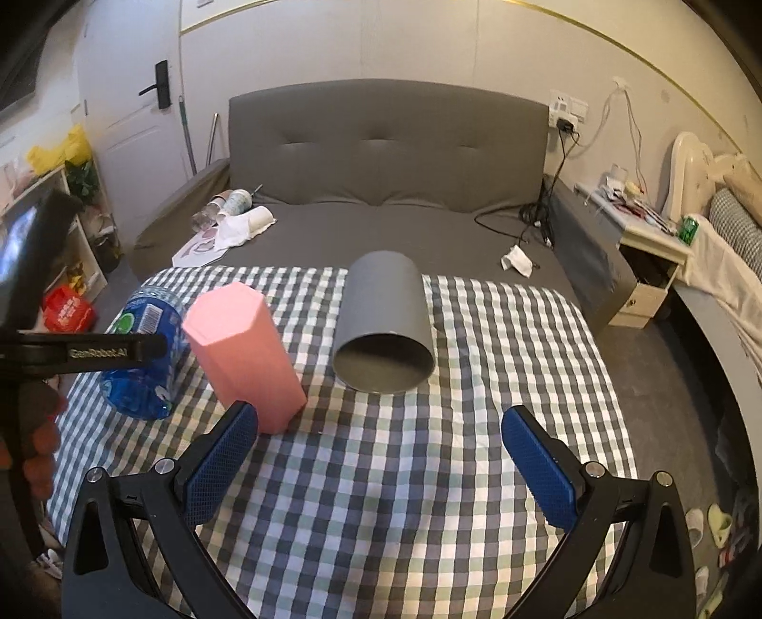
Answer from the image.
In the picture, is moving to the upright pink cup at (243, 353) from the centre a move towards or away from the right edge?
away from
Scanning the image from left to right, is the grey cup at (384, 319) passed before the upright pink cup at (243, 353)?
no
